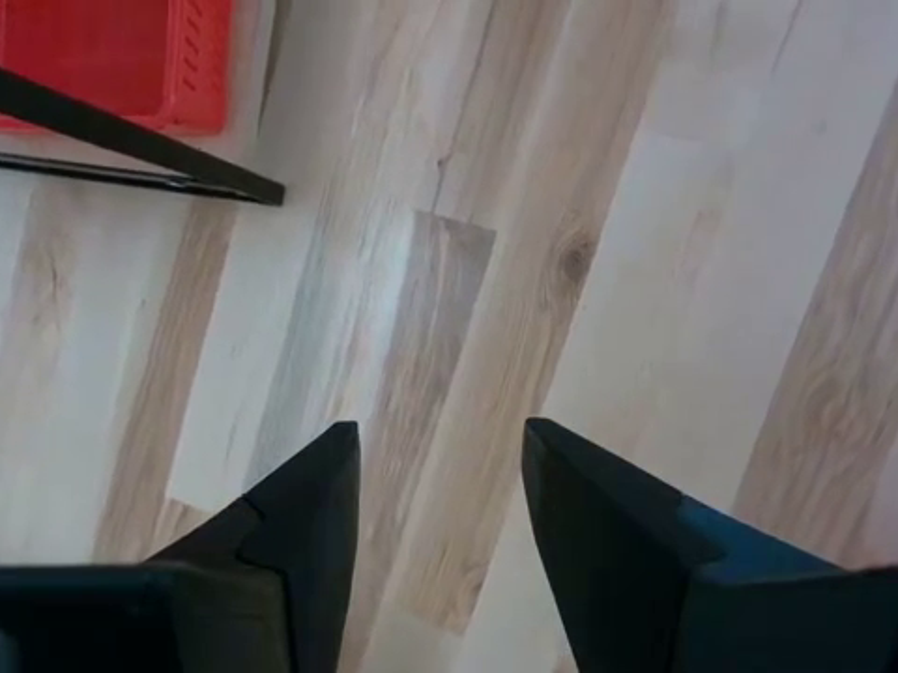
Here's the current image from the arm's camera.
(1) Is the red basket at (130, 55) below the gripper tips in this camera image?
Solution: No.
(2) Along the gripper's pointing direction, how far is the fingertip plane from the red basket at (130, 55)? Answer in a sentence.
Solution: Looking down the gripper's axis, the fingertips are behind the red basket by 231 millimetres.
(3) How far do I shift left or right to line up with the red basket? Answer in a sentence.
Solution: Lining my fingers up with the red basket takes a sideways move of 137 millimetres to the left.
